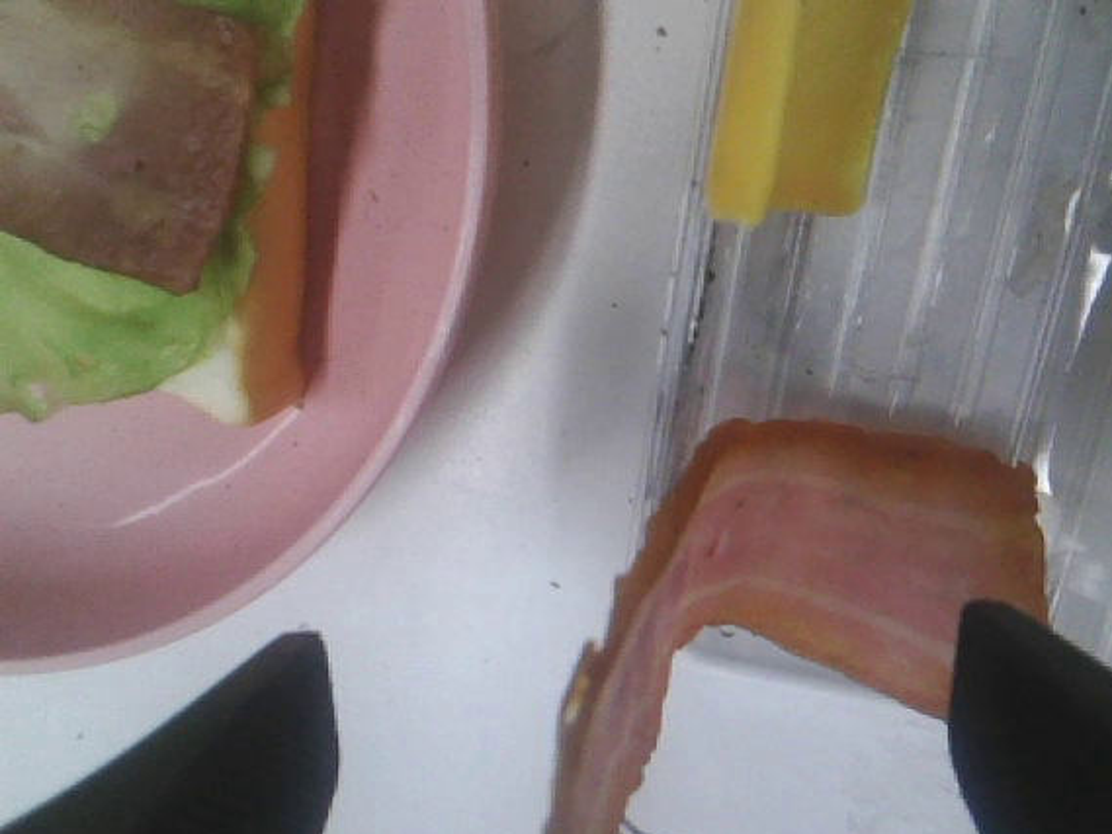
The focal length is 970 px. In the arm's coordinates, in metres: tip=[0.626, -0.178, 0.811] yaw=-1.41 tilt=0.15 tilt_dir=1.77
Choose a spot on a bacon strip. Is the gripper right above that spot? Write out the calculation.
Bacon strip: at (831, 538)
Going straight down, the gripper lands at: (672, 476)
Gap right in the image ≈ 0.028 m
Gap up in the image ≈ 0.000 m
Image right, in the arm's axes = (cos(yaw), sin(yaw)) = (cos(-1.41), sin(-1.41)) = (0.160, -0.987)
Image up, in the arm's axes = (-sin(yaw), cos(yaw)) = (0.987, 0.160)
Move = gap right · image right + gap up · image up = 0.028 · (0.160, -0.987) + 0.000 · (0.987, 0.160) = (0.004, -0.028) m
Goal = tip + move = (0.626, -0.178) + (0.004, -0.028) = (0.630, -0.206) m
Distance to move = √(0.004² + (-0.028)²) = 0.028 m
Lined up (within 0.02 m)? 0.028 ≥ 0.02, so no
